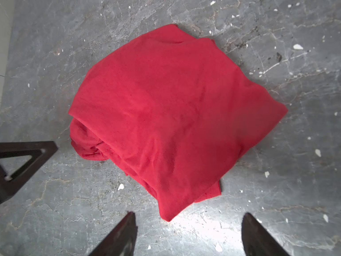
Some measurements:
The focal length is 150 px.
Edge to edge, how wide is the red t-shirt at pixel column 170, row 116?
20 cm
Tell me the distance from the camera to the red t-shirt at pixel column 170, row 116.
16 cm
